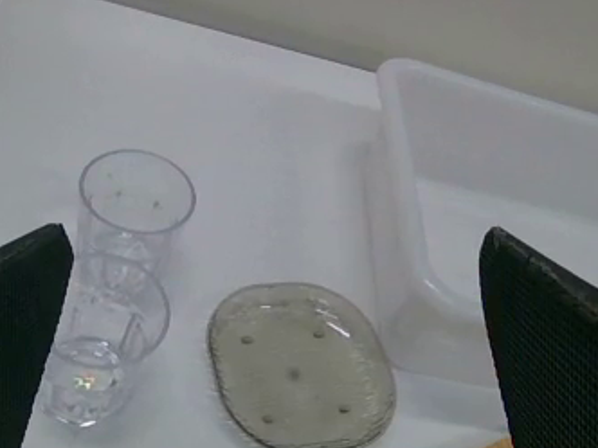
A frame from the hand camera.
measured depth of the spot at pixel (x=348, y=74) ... 0.861 metres
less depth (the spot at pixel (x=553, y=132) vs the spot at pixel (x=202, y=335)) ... the spot at pixel (x=202, y=335)
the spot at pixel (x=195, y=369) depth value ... 0.526 metres
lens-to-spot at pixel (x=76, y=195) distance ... 0.595 metres
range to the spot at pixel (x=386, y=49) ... 0.897 metres
